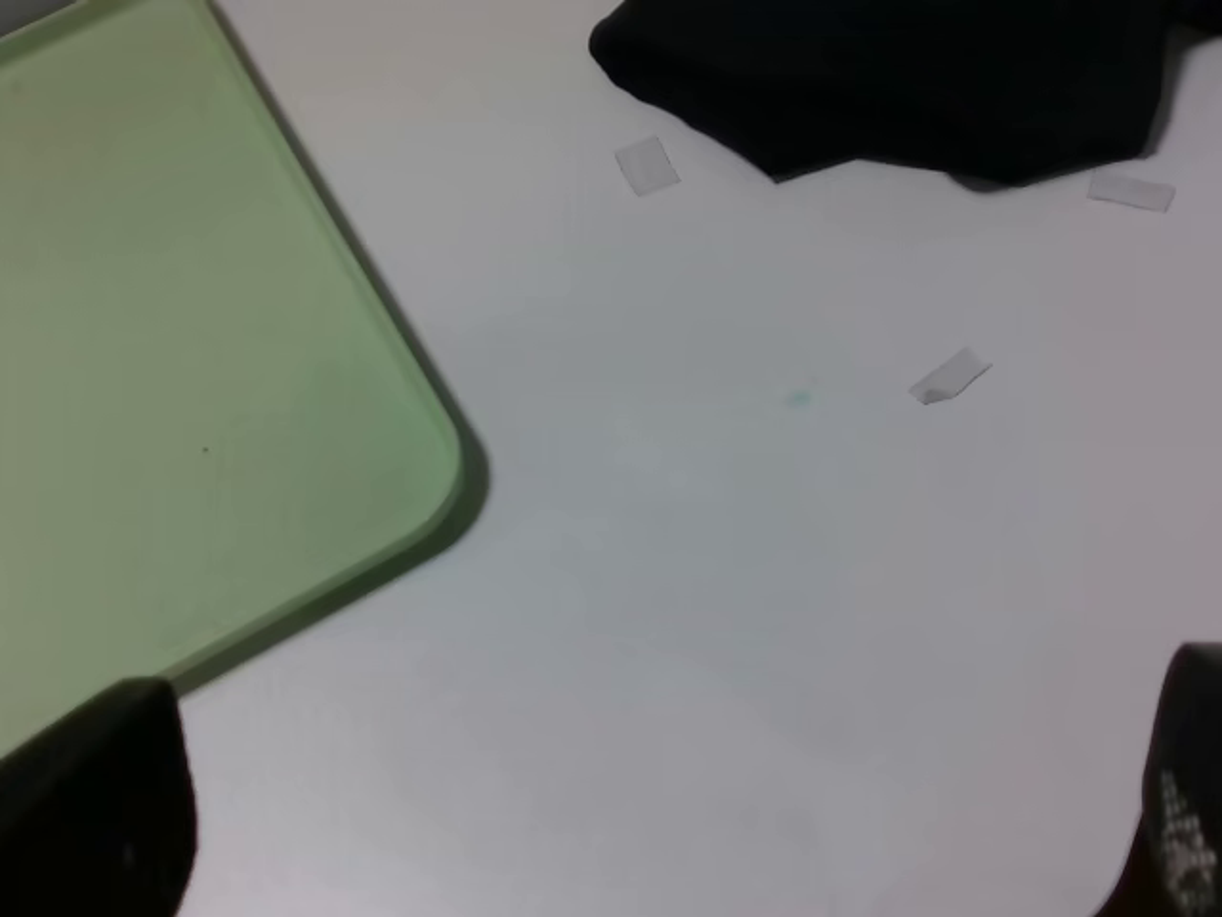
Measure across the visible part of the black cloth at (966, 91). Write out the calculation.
True span ≈ 20.4 cm
Endpoints: (631, 91), (1159, 91)
Span in the image = 1159 − 631 = 528 px
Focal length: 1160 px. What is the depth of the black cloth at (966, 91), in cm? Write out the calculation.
Distance from the camera = focal length × true span ÷ span in the image = 1160 × 20.4 ÷ 528 = 44.8 cm
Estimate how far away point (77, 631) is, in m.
0.397
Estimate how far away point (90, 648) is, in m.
0.393
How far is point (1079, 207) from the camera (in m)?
0.431
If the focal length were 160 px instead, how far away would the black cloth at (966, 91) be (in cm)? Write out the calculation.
Distance from the camera = focal length × true span ÷ span in the image = 160 × 20.4 ÷ 528 = 6.2 cm
